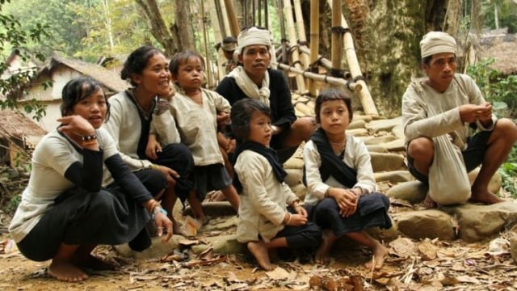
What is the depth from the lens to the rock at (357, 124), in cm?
578.9
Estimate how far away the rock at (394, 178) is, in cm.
402.5
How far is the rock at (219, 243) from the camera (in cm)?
300.8
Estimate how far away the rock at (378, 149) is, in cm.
455.5
